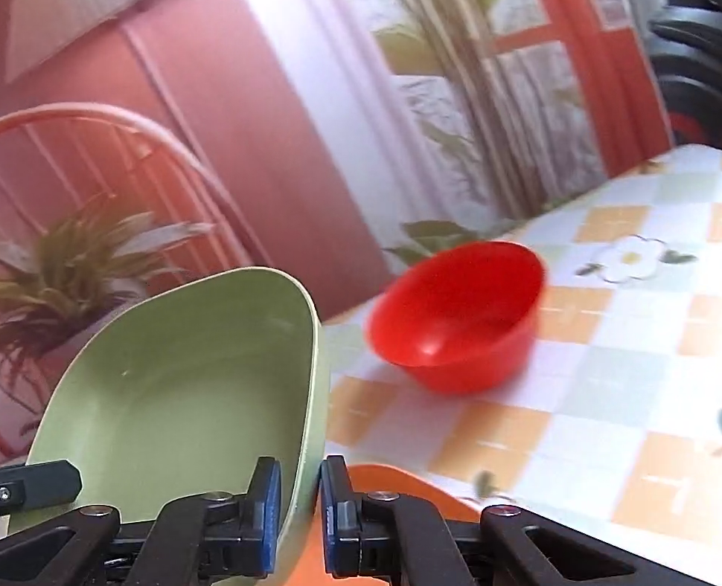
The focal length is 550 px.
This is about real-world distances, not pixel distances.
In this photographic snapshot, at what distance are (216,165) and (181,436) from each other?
395 mm

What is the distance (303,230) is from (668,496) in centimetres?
44.7

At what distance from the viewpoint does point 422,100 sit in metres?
0.551

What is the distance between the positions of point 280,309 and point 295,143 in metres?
0.387

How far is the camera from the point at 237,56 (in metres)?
0.485

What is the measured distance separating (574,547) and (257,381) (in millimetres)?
127

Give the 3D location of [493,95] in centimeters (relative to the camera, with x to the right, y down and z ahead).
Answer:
(14.5, -21.1, 56.0)

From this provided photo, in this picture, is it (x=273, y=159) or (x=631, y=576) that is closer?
(x=631, y=576)

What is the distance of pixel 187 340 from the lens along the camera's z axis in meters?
0.200

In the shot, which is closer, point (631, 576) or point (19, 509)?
point (631, 576)

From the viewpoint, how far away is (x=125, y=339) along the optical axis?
202mm

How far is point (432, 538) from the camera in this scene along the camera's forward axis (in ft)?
0.267

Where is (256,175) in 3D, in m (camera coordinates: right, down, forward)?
(-0.103, -0.119, 0.546)

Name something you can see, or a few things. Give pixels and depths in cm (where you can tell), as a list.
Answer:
- orange plate (371, 484)
- single red bowl (456, 317): 39.2 cm

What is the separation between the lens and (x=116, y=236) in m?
0.529

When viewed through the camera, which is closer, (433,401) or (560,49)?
(433,401)

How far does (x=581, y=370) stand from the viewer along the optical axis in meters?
0.315

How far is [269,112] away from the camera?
0.519 meters
